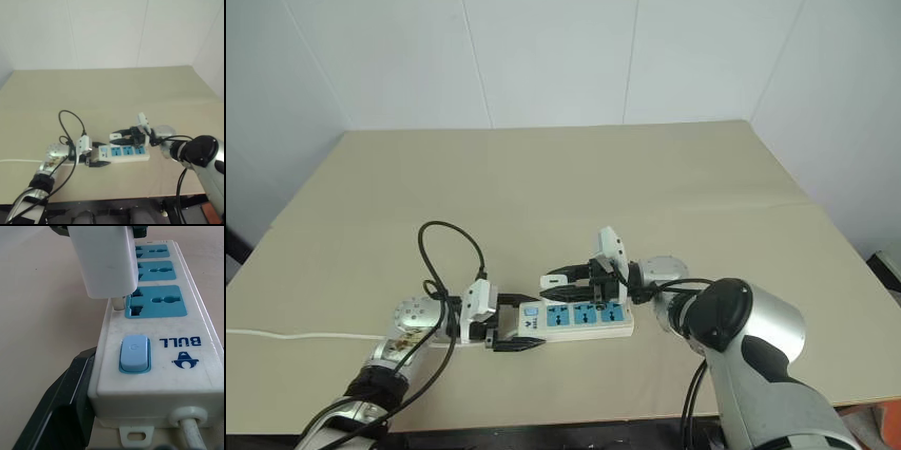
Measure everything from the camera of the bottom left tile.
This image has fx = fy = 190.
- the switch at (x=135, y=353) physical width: 0.011 m
